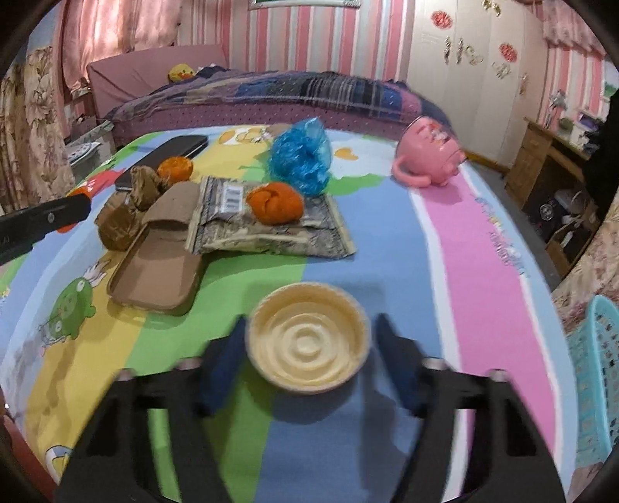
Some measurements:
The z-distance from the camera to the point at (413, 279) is 16 cm.
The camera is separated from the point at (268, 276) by 15 cm.
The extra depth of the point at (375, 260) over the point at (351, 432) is 8 cm.
